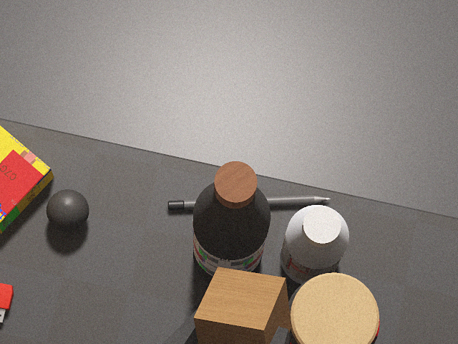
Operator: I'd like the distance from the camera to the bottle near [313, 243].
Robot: 96.9 centimeters
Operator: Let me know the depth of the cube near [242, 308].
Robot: 84.8 centimeters
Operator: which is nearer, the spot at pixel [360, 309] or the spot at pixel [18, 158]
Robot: the spot at pixel [360, 309]
